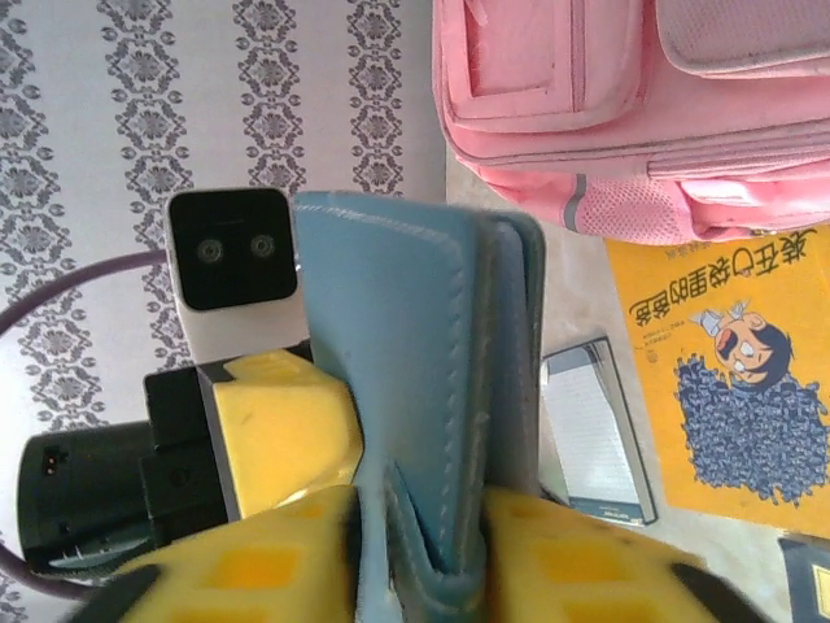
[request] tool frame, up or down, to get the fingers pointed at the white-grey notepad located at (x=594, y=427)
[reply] down
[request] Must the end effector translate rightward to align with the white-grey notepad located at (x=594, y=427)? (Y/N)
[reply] Y
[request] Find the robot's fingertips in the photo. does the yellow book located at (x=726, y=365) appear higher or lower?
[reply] higher
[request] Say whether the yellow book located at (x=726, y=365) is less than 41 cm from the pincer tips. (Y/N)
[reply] Y
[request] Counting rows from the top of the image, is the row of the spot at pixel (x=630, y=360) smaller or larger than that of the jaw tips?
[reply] smaller
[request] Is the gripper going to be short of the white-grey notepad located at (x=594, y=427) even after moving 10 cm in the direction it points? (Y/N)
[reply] Y
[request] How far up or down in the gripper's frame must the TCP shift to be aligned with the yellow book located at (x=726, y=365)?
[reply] down by 8.8 cm
